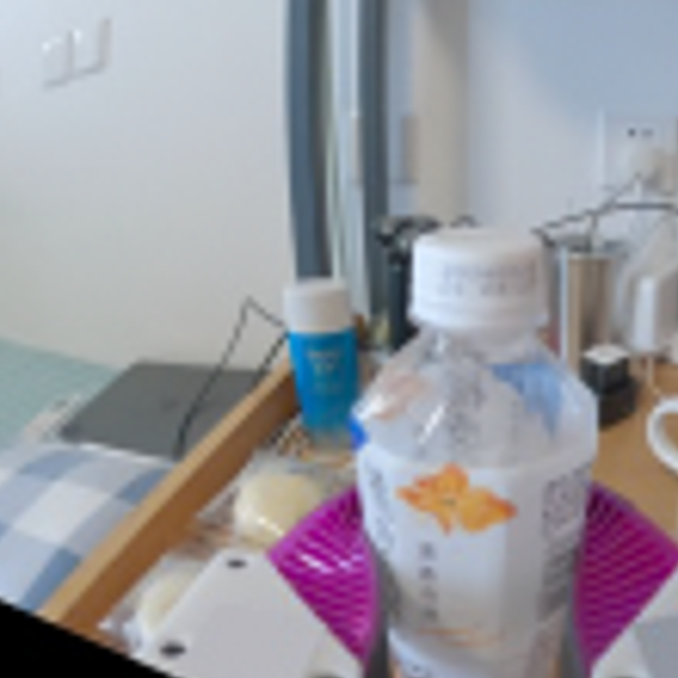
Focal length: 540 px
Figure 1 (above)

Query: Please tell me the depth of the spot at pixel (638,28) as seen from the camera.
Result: 0.467 m
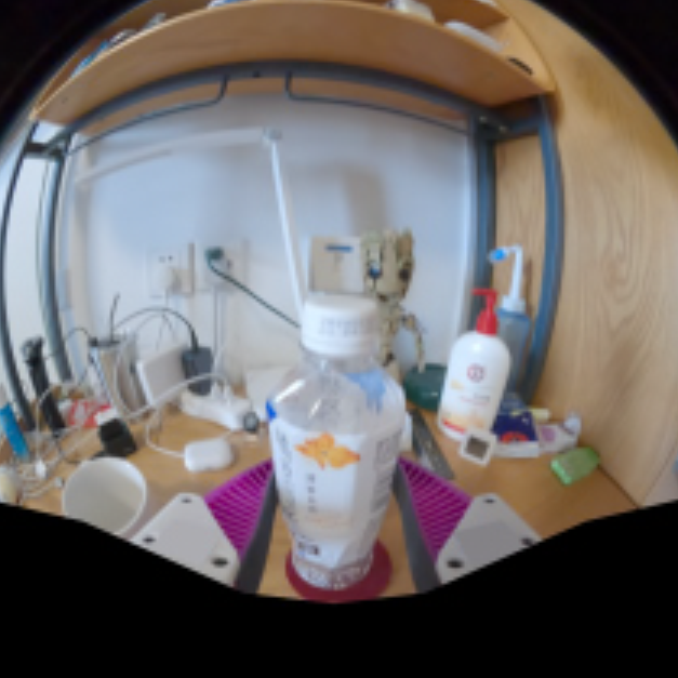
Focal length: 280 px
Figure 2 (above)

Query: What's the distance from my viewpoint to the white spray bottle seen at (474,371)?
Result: 0.300 m
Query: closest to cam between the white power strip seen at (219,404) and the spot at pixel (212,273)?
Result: the white power strip seen at (219,404)
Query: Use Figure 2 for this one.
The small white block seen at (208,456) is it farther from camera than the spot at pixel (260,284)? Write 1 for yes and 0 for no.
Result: 0
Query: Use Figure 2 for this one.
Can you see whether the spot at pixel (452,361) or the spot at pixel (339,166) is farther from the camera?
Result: the spot at pixel (339,166)
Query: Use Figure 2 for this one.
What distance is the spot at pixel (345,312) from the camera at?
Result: 0.099 m
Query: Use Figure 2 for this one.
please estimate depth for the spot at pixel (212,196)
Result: 0.379 m
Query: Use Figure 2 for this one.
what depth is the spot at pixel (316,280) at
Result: 0.415 m
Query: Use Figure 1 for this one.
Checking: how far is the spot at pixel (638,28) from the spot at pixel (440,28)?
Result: 0.240 m
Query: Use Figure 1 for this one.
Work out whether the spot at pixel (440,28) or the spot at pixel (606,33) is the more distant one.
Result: the spot at pixel (440,28)
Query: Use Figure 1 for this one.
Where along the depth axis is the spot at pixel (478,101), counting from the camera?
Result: 0.580 m
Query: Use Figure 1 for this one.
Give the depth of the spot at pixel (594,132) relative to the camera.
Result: 0.533 m
